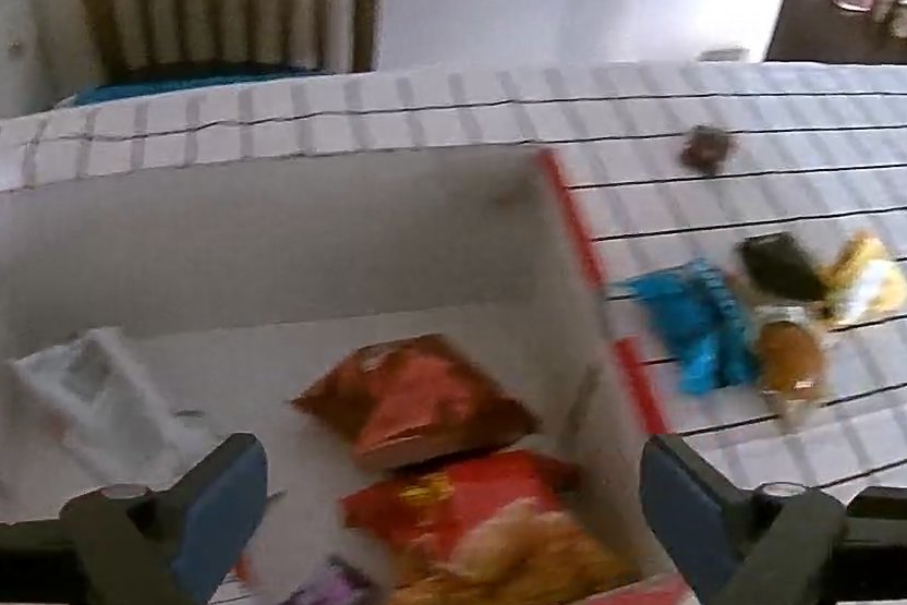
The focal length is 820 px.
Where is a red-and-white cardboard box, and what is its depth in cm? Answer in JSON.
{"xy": [568, 229], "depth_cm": 33.4}
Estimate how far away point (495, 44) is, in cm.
128.0
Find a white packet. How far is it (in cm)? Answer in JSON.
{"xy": [94, 387], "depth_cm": 34.0}
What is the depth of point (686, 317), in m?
0.397
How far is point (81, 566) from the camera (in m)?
0.080
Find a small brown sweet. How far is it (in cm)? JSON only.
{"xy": [708, 148], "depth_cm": 51.0}
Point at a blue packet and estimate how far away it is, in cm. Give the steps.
Position in the image: (693, 316)
Endpoints: (667, 268), (734, 387)
Apparent size = sqrt((734 - 667)**2 + (387 - 268)**2) = 137 px
True size ~ 7.0 cm
Depth = focal length * true size / apparent size = 820 * 7.0 / 137 = 41.9 cm
